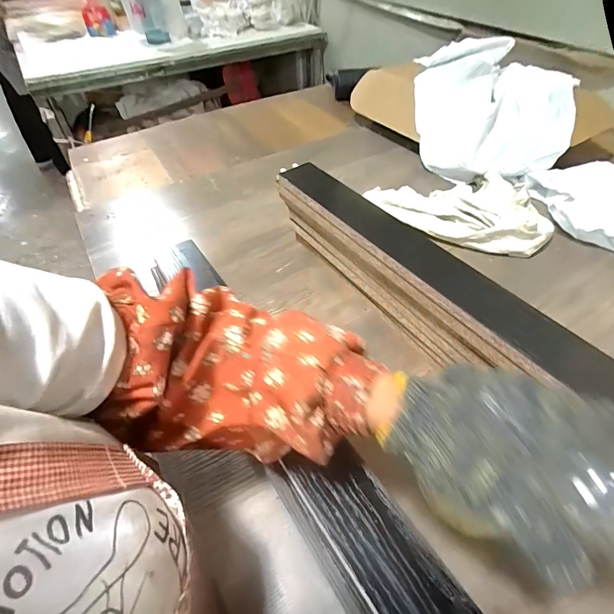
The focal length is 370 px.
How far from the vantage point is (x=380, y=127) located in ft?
2.96

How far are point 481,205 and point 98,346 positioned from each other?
2.013 ft

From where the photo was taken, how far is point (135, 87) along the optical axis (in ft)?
6.62

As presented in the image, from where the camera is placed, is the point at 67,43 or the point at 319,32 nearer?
the point at 319,32

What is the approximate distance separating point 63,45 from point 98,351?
251.2cm

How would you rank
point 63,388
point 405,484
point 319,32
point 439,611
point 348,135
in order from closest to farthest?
point 63,388, point 439,611, point 405,484, point 348,135, point 319,32

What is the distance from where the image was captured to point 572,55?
0.85 metres

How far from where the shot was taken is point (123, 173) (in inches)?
30.64

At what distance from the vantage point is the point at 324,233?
493 millimetres

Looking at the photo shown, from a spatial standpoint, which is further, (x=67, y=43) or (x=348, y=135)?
(x=67, y=43)

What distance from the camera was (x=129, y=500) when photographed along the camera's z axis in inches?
7.50

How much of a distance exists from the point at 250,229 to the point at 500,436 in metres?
0.54

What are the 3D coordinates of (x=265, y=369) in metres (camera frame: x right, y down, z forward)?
(-0.026, 0.038, 0.224)

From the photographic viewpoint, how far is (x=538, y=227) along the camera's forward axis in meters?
0.55

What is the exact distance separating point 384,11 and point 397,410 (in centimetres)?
133.9

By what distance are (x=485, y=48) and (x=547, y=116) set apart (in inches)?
10.08

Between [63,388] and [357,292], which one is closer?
[63,388]

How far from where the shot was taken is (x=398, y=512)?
0.27 m

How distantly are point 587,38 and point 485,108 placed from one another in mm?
1387

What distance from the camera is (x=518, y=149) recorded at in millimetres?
632

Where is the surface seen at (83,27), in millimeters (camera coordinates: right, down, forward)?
(-1298, -1624, 2130)

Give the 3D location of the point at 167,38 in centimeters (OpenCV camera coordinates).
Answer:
(-55.1, -106.1, 144.7)

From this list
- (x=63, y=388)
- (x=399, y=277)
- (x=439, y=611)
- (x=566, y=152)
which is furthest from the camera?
(x=566, y=152)
